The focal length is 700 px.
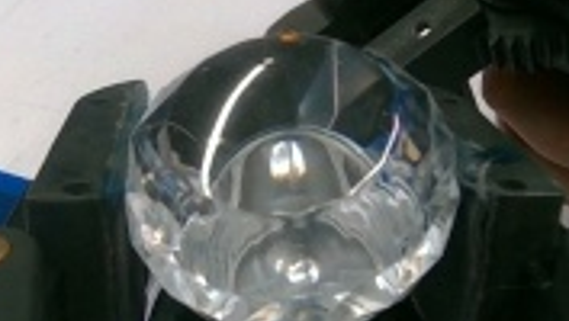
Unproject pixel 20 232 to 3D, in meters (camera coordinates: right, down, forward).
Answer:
(-0.031, 0.008, 0.079)

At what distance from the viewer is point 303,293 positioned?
0.08 metres

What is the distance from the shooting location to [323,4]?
155 millimetres

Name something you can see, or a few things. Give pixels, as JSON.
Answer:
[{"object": "clear faceted crystal knob", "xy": [281, 178]}]

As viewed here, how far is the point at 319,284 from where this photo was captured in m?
0.08

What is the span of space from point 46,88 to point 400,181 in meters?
0.27

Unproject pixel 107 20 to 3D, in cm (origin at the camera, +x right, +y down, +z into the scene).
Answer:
(-9.3, -7.3, 36.2)

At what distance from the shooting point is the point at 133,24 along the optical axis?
0.36 meters

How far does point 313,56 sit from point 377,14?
7.1 centimetres

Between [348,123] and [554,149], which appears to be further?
[554,149]

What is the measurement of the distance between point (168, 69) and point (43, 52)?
68 mm

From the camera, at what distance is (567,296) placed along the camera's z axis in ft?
0.25

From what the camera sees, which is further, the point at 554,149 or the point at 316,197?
the point at 554,149

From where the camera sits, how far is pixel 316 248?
7.8 centimetres

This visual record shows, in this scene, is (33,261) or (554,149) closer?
(33,261)

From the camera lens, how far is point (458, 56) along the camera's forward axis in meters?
0.15

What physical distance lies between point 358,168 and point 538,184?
0.82 inches

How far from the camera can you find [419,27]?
147 mm
